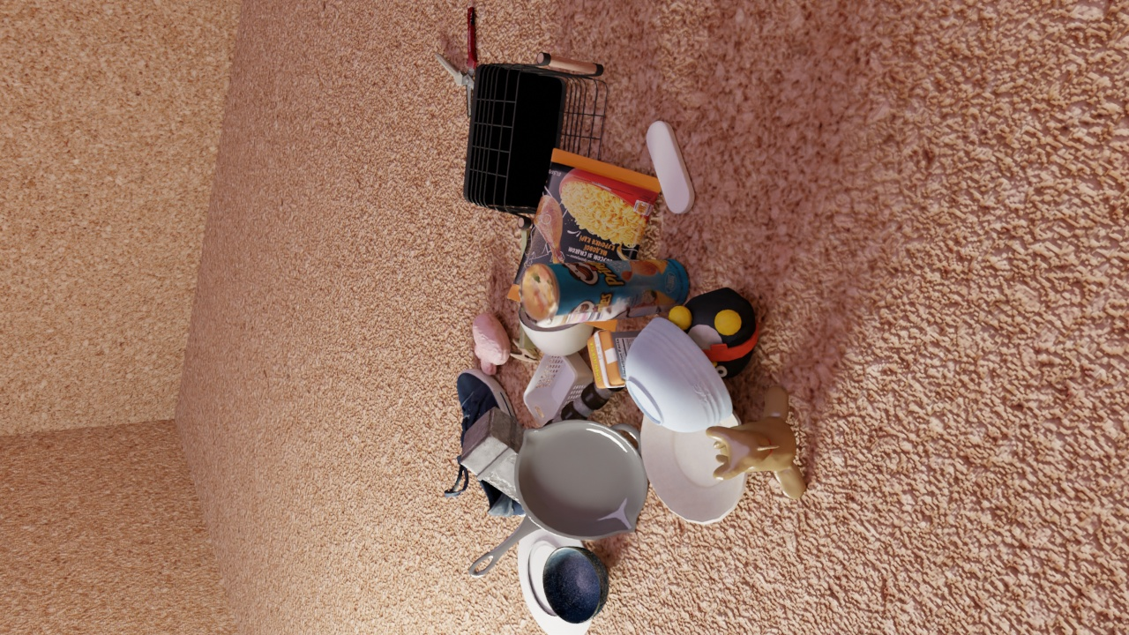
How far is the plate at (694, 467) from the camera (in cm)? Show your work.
Endpoints: (642, 419), (730, 513)
Physical size ~ 16.8 cm
Size in the image = sqrt((730 - 642)**2 + (513 - 419)**2) = 129 px
Focal length ~ 810 px
Depth = focal length * physical size / size in the image = 810 * 16.8 / 129 = 105.5 cm
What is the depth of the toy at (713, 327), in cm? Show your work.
Endpoints: (678, 305), (739, 373)
Physical size ~ 11.2 cm
Size in the image = sqrt((739 - 678)**2 + (373 - 305)**2) = 91 px
Depth = focal length * physical size / size in the image = 810 * 11.2 / 91 = 99.7 cm
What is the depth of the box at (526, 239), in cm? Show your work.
Endpoints: (522, 226), (527, 352)
Physical size ~ 20.3 cm
Size in the image = sqrt((527 - 522)**2 + (352 - 226)**2) = 126 px
Depth = focal length * physical size / size in the image = 810 * 20.3 / 126 = 130.5 cm
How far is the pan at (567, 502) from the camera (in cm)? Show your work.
Endpoints: (460, 461), (642, 461)
Physical size ~ 26.8 cm
Size in the image = 642 - 460 = 182 px
Depth = focal length * physical size / size in the image = 810 * 26.8 / 182 = 119.3 cm
